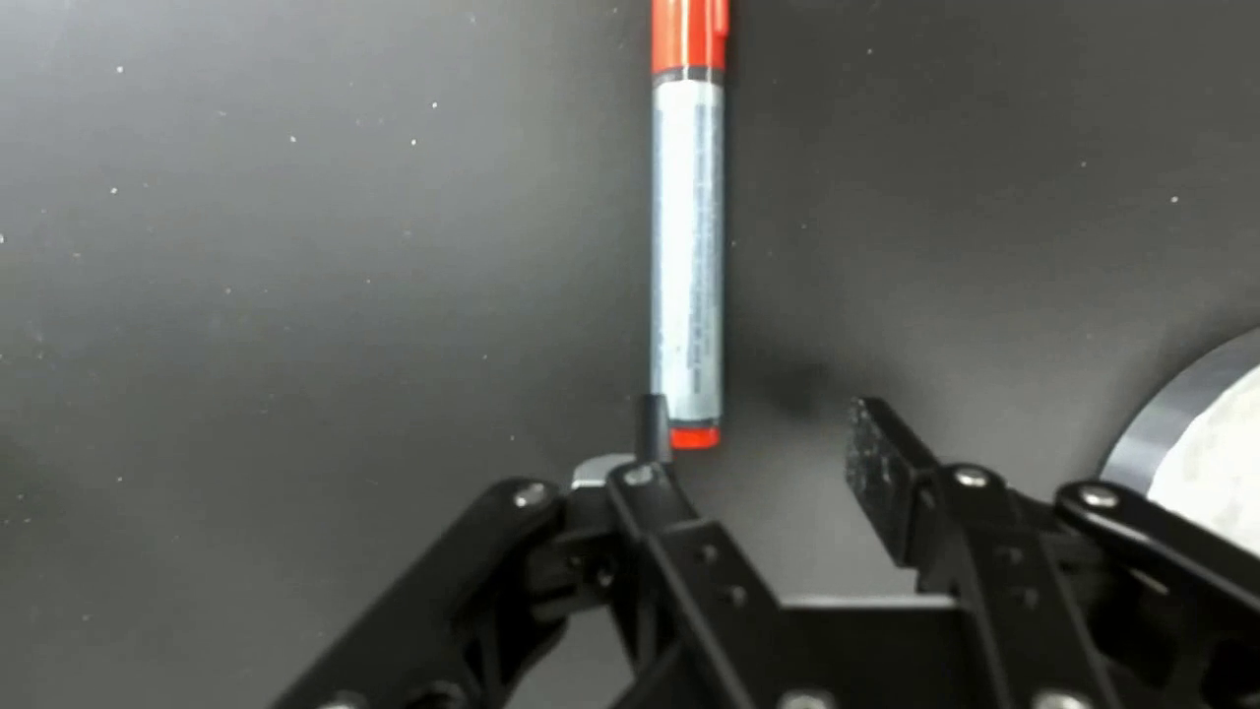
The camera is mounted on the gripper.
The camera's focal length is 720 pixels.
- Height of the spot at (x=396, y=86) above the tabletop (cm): 0.0
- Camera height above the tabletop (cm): 19.6
